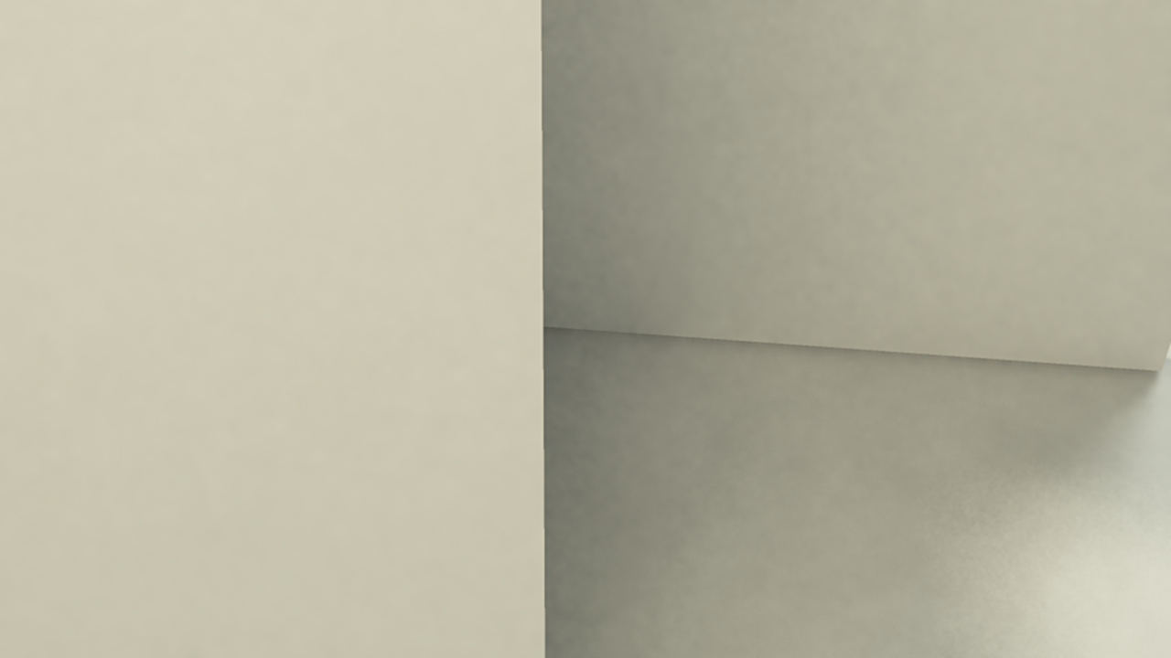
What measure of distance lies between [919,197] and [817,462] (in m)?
0.14

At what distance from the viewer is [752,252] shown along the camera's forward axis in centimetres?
101.8

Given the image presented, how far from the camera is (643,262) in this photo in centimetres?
103.0

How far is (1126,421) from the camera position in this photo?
1033mm

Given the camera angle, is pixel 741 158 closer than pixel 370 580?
No

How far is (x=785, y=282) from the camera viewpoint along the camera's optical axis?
103.1cm

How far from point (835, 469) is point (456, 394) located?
436 millimetres

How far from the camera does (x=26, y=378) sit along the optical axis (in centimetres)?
59.4

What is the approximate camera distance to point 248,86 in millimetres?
520

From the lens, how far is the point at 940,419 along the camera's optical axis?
103.3cm

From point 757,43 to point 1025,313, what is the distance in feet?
0.70

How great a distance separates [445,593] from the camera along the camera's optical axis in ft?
2.22

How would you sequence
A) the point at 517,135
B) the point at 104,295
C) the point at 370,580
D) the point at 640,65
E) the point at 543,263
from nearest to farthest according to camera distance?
the point at 517,135
the point at 104,295
the point at 370,580
the point at 640,65
the point at 543,263

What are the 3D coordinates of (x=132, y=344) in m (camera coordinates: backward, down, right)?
(-0.586, 0.005, -0.128)

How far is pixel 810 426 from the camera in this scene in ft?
3.38

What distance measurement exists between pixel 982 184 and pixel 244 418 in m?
0.47

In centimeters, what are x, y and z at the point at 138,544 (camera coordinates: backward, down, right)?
(-65.1, 6.7, -14.0)

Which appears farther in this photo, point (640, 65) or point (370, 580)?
point (640, 65)

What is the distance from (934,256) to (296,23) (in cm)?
55.8

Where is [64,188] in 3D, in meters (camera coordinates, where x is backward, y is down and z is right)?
(-0.542, -0.037, -0.136)

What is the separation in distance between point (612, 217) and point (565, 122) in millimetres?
63

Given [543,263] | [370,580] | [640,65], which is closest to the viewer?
[370,580]

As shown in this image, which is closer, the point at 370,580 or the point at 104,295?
the point at 104,295
